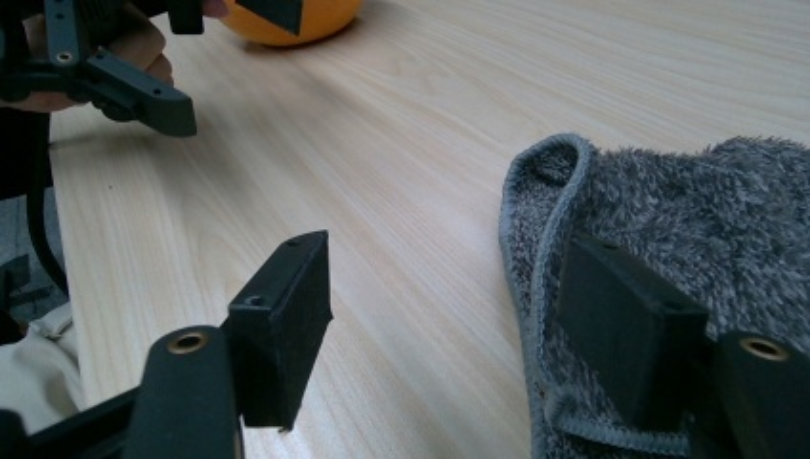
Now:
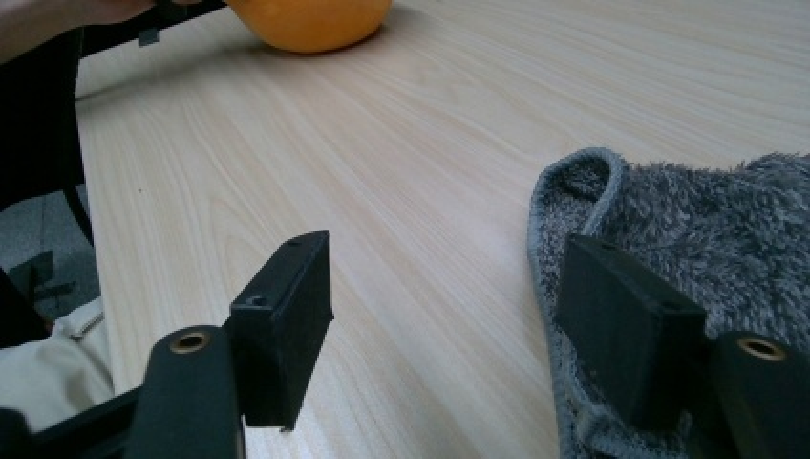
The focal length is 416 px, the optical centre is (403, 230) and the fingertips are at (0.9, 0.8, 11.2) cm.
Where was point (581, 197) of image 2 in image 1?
[553, 184]
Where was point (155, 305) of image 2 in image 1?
[126, 302]
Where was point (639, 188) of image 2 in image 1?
[607, 173]
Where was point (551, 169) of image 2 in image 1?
[522, 156]
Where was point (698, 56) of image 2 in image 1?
[668, 44]
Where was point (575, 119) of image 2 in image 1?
[548, 107]
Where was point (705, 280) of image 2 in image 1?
[672, 262]
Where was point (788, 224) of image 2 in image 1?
[749, 205]
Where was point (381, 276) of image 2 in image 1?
[355, 267]
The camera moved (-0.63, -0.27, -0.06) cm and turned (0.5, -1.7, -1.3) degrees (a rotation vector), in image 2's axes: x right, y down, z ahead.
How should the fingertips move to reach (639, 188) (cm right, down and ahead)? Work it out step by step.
In image 1: (607, 173)
Lens distortion: small
With the camera's turn undone = (607, 173) rotated by (-0.5, 1.7, 1.3) degrees = (624, 181)
Parallax in x = 624 − 639 = -15 px
Pixels from centre = 624 − 403 = 221 px
Depth = (focal length × move right − pixels from centre × move ahead) / parallax = (416 × (-0.63) − 221 × (-0.06)) / (-15) = (-262.08 − (-13.26)) / (-15) = -248.82 / (-15) = 16.6 cm
Right of the camera = (x − centre x) × depth / focal length = (639 − 403) × 16.6 / 416 = 9.4 cm
Down from the camera = (y − centre y) × depth / focal length = (188 − 230) × 16.6 / 416 = -1.7 cm
From the fingertips = (right, down, depth) − fingertips = (9.4, -1.7, 16.6) − (0.9, 0.8, 11.2) = (8.5, -2.5, 5.4) cm
Between the fingers? no
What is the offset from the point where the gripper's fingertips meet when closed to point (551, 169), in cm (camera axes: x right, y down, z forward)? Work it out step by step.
In image 1: (522, 156)
Lens distortion: small
With the camera's turn undone = (522, 156) rotated by (-0.5, 1.7, 1.3) degrees = (537, 162)
Parallax in x = 537 − 551 = -14 px
Pixels from centre = 537 − 403 = 134 px
Depth = (focal length × move right − pixels from centre × move ahead) / parallax = (416 × (-0.63) − 134 × (-0.06)) / (-14) = (-262.08 − (-8.04)) / (-14) = -254.04 / (-14) = 18.1 cm
Right of the camera = (x − centre x) × depth / focal length = (551 − 403) × 18.1 / 416 = 6.4 cm
Down from the camera = (y − centre y) × depth / focal length = (169 − 230) × 18.1 / 416 = -2.7 cm
From the fingertips = (right, down, depth) − fingertips = (6.4, -2.7, 18.1) − (0.9, 0.8, 11.2) = (5.5, -3.5, 6.9) cm
Between the fingers? no
